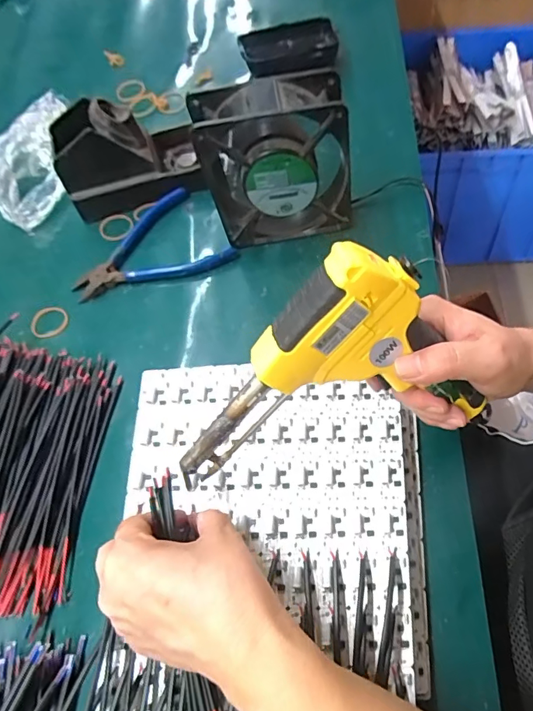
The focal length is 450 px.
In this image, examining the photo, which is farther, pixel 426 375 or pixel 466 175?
pixel 466 175

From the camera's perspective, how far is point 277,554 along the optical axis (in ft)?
0.919

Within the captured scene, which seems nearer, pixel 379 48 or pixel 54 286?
pixel 54 286

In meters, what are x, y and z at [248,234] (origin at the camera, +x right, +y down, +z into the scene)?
(-0.007, -0.102, 0.485)

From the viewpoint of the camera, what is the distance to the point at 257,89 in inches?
15.82

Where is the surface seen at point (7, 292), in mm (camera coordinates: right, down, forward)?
(-237, -42, 518)

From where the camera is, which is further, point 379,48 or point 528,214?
point 528,214

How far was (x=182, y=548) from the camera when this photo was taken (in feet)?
0.752

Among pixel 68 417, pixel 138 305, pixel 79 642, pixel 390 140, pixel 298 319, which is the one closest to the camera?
pixel 298 319

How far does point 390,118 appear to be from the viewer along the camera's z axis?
562 millimetres

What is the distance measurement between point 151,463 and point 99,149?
31.5 centimetres

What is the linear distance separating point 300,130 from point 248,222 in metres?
0.092

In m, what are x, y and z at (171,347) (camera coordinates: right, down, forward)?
(-0.078, 0.005, 0.442)

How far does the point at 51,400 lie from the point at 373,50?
56.4 cm

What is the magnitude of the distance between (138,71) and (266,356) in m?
0.583

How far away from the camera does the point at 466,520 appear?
0.294 metres

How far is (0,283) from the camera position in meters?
0.529

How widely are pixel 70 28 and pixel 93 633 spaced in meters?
0.758

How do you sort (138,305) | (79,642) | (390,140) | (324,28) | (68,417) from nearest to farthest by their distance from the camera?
(79,642) < (68,417) < (138,305) < (390,140) < (324,28)

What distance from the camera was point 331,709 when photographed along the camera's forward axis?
16.7 cm

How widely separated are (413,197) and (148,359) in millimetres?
303

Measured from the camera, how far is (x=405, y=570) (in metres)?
0.256

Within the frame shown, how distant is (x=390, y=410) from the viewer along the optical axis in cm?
32.3
